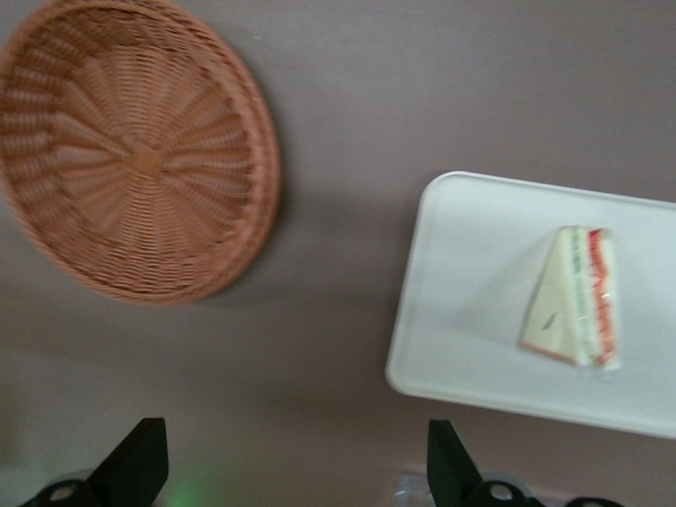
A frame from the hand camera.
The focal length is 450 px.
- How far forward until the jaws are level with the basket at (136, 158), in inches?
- Roughly 12.9 inches
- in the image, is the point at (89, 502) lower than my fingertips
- Yes
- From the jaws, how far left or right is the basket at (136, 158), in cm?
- Left: 19.3 centimeters
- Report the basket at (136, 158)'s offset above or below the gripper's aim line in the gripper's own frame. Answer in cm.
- Up: 13.0 centimeters
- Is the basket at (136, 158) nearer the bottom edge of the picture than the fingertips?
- No
